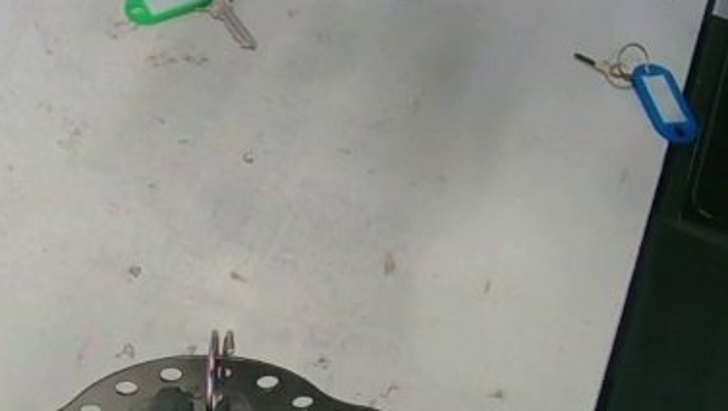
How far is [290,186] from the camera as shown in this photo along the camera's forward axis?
0.380 metres

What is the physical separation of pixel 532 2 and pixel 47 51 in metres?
0.254

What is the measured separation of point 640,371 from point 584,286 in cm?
4.3

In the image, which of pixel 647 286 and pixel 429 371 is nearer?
pixel 429 371

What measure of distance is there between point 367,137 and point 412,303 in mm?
88

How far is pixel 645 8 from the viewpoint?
1.612 ft

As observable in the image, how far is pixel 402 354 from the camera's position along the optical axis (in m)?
0.342

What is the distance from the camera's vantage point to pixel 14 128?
0.370 metres

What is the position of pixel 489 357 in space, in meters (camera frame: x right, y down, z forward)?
(0.050, 0.063, 0.349)

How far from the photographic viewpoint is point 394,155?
0.401 m

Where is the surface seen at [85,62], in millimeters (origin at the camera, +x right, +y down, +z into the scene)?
(-134, -69, 399)

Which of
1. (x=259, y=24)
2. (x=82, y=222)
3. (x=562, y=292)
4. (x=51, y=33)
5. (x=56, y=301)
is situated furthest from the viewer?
(x=259, y=24)

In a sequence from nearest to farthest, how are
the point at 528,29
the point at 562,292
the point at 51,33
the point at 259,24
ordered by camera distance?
the point at 562,292, the point at 51,33, the point at 259,24, the point at 528,29

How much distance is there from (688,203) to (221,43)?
0.764ft

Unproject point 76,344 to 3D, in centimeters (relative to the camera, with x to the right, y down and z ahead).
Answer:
(-11.4, 5.4, 31.6)

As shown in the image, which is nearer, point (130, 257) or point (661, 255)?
point (130, 257)

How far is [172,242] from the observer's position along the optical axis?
0.351 metres

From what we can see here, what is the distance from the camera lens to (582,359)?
0.358 m

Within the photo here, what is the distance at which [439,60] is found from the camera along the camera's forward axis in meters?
0.442

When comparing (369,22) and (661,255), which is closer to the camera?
(661,255)

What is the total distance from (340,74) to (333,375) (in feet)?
0.528

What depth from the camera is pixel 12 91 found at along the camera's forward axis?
38.1 centimetres

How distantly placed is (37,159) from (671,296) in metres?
0.285
